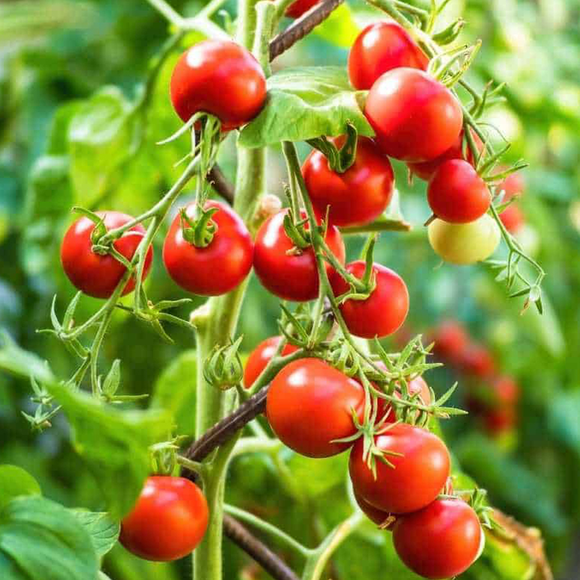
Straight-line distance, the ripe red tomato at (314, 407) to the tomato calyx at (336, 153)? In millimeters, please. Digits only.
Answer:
105
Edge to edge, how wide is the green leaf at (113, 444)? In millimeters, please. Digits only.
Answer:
38
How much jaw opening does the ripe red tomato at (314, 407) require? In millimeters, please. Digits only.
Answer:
41
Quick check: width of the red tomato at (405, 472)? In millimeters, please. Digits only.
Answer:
41
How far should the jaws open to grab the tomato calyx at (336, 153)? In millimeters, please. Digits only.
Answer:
20
